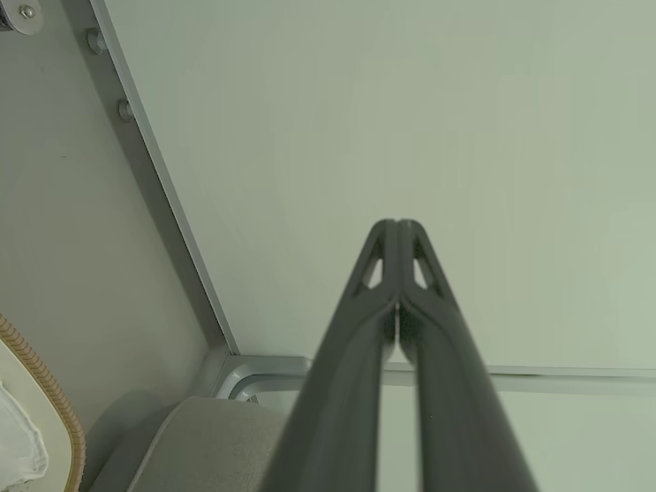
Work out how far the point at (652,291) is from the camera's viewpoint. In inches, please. 25.8 in or so.
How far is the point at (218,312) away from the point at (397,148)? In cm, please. My estimate is 51.6 cm.
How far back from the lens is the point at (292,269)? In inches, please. The camera is 31.7 in from the point at (292,269).
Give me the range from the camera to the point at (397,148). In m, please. It's roughly 0.618 m from the lens.
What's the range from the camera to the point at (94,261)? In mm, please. Roughly 691 mm.
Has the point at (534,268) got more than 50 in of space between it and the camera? No.
